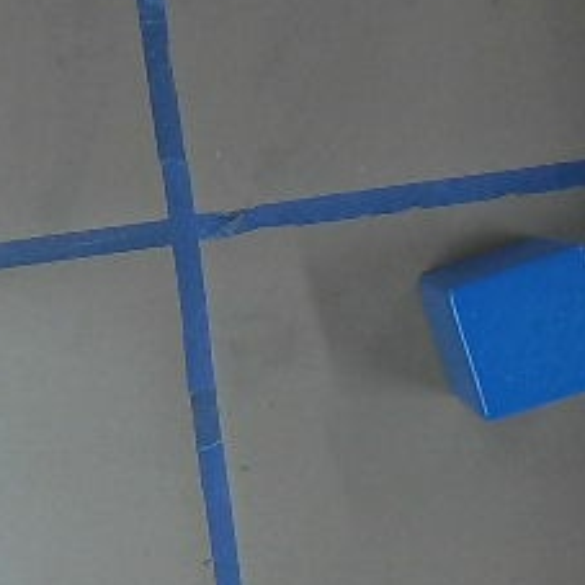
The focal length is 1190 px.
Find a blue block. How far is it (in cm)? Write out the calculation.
Pixel: (521, 320)
Endpoints: (497, 251), (548, 403)
Span in the image = √((548 − 497)² + (403 − 251)²) = 160 px
Real span ≈ 5.6 cm
Distance = focal length × real span / span in the image = 1190 × 5.6 / 160 = 41.6 cm
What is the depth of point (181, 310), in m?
0.46
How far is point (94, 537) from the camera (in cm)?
47.2
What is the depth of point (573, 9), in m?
0.44
